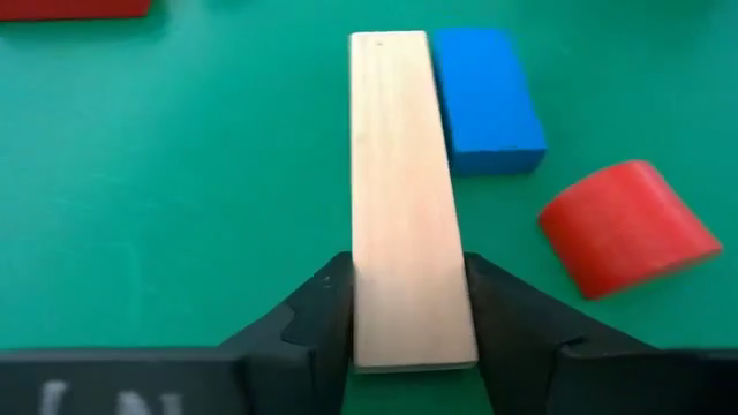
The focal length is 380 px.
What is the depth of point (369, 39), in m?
0.140
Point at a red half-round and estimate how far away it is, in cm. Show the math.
Pixel: (623, 225)
Endpoints: (598, 171), (651, 278)
Apparent span = √((651 - 598)² + (278 - 171)²) = 119 px
Actual span ≈ 3.1 cm
Depth = focal length × actual span / apparent span = 380 × 3.1 / 119 = 9.9 cm
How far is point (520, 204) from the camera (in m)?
0.120
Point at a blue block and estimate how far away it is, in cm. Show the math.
Pixel: (487, 97)
Endpoints: (443, 107), (527, 93)
Apparent span = √((527 - 443)² + (107 - 93)²) = 85 px
Actual span ≈ 2.8 cm
Depth = focal length × actual span / apparent span = 380 × 2.8 / 85 = 12.5 cm
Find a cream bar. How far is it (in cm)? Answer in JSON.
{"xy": [406, 173], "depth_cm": 11.3}
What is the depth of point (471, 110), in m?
0.122
